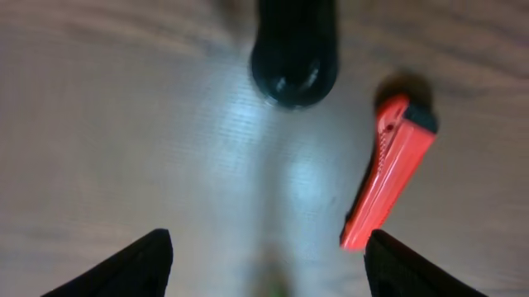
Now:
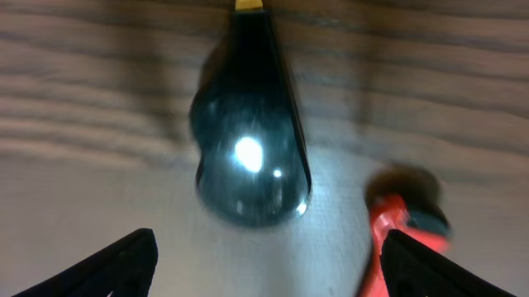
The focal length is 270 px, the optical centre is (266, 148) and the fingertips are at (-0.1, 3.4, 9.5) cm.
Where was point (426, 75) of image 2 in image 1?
out of view
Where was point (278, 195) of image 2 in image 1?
[313, 74]
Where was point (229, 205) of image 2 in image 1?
[273, 79]
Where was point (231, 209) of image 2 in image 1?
[275, 85]
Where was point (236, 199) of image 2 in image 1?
[281, 75]
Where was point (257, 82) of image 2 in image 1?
out of view
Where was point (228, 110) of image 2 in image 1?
out of view
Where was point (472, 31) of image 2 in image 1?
out of view
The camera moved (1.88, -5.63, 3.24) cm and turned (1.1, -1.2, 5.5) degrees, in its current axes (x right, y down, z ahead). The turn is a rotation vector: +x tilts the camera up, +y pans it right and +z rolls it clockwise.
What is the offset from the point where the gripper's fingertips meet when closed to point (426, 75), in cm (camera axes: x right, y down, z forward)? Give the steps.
In image 1: out of view, so can't triangulate
Depth ≈ 9.7 cm
Right of the camera = (x − centre x) × depth / focal length = (426 − 266) × 9.7 / 270 = 5.7 cm
Down from the camera = (y − centre y) × depth / focal length = (75 − 148) × 9.7 / 270 = -2.6 cm
From the fingertips = (right, down, depth) − fingertips = (5.7, -2.6, 9.7) − (-0.1, 3.4, 9.5) = (5.8, -6.0, 0.2) cm
Is that point where the fingertips would close? no
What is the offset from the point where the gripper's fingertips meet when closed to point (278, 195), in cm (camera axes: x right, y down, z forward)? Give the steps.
In image 1: (313, 74)
Lens distortion: small
Without the rotation = (313, 74) rotated by (-1.1, 1.2, -5.5) degrees = (312, 75)
Parallax in y = 75 − 195 = -120 px
Pixels from centre = 75 − 148 = -73 px
Depth = (focal length × move down − pixels from centre × move ahead) / parallax = (270 × (-5.63) − (-73) × 3.24) / (-120) = (-1520.1 − (-236.52)) / (-120) = -1283.58 / (-120) = 10.7 cm
Right of the camera = (x − centre x) × depth / focal length = (278 − 266) × 10.7 / 270 = 0.5 cm
Down from the camera = (y − centre y) × depth / focal length = (195 − 148) × 10.7 / 270 = 1.9 cm
From the fingertips = (right, down, depth) − fingertips = (0.5, 1.9, 10.7) − (-0.1, 3.4, 9.5) = (0.6, -1.5, 1.2) cm
Is that point where the fingertips would close? no
